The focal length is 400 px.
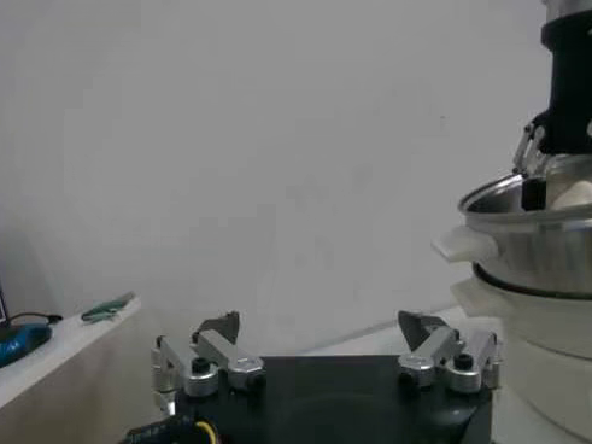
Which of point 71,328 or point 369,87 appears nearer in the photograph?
point 71,328

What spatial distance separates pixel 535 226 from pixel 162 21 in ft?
2.174

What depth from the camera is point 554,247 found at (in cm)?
30.1

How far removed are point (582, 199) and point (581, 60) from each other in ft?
0.527

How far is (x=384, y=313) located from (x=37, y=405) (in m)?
0.725

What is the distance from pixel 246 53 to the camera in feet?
2.227

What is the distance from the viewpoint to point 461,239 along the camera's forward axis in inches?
15.42

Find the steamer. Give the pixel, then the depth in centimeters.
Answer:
(585,243), 28.2 centimeters

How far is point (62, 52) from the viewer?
0.705m

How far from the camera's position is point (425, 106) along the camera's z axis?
66.8 cm

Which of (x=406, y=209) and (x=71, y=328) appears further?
(x=406, y=209)

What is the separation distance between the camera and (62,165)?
0.733 m

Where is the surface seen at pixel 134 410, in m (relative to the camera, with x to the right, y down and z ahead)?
(-0.323, 0.376, 0.784)

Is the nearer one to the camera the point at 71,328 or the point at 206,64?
the point at 71,328

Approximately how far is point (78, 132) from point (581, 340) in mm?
790

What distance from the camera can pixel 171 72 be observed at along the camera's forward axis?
69.3 cm

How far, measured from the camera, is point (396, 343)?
0.645m

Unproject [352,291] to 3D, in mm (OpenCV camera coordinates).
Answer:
(103, 126, 721)
